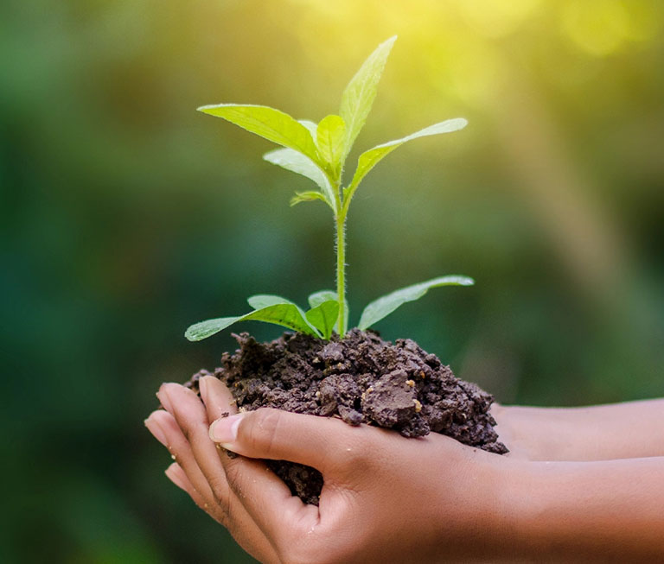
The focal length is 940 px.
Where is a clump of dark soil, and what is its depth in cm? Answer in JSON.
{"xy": [356, 391], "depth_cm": 37.0}
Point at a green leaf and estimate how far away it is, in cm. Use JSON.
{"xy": [264, 313], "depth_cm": 38.6}
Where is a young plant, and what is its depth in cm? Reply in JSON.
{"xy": [328, 176], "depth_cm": 40.7}
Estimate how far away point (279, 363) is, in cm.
39.8
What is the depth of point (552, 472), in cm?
37.0
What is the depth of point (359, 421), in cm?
35.6
